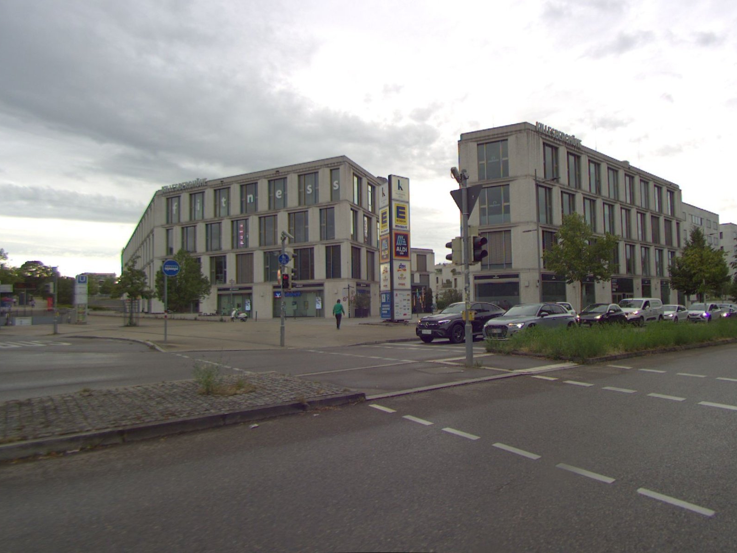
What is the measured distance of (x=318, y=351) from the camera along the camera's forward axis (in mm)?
12832

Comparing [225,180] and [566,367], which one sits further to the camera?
[225,180]

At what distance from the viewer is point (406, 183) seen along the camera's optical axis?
31.4m

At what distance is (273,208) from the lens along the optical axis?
171 feet

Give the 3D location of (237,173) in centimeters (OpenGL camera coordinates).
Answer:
(-1553, 1171, -5483)

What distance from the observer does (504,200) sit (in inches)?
1589

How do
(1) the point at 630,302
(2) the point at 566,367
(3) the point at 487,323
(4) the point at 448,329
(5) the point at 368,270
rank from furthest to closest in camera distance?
(5) the point at 368,270, (1) the point at 630,302, (4) the point at 448,329, (3) the point at 487,323, (2) the point at 566,367

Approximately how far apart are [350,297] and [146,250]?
3802cm

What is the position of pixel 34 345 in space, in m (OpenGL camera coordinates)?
(-10.85, -2.15, -15.24)

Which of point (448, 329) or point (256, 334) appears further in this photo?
point (256, 334)

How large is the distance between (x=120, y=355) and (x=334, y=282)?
1417 inches

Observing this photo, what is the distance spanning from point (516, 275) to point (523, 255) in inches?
68.3

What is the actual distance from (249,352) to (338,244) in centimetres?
3605

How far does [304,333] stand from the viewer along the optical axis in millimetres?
20024

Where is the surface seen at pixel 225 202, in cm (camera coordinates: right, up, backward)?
(-1741, 870, -5608)

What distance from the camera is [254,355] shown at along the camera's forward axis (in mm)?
11576

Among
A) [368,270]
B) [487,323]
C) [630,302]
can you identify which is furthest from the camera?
[368,270]

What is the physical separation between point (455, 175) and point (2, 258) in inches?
2038

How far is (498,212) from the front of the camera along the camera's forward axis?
40570 millimetres

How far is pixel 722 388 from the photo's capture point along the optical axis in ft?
22.4

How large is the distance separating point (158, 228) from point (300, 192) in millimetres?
22257

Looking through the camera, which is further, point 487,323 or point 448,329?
point 448,329

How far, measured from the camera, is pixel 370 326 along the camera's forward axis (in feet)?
80.0
